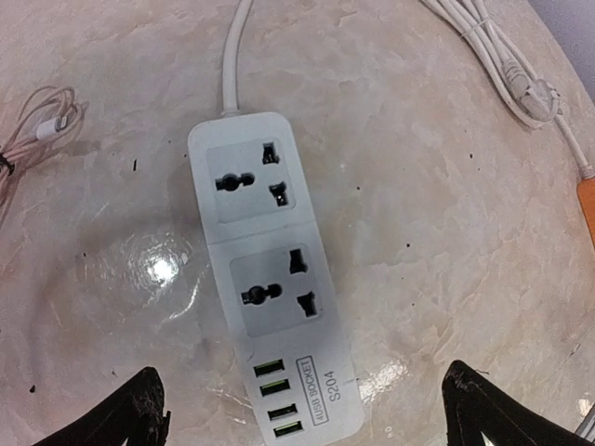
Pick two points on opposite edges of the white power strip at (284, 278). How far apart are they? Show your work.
Physical size ≈ 4.8 cm
Edges: (219, 295), (327, 267)
Apparent size = √((327 - 219)² + (295 - 267)²) = 112 px
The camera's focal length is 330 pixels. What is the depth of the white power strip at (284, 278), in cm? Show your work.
Depth = focal length · physical size / apparent size = 330 · 4.8 / 112 = 14.1 cm
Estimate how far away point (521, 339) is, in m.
0.195
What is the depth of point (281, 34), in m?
0.192
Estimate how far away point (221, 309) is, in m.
0.158
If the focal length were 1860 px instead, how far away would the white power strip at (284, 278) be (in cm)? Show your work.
Depth = focal length · physical size / apparent size = 1860 · 4.8 / 112 = 79.7 cm
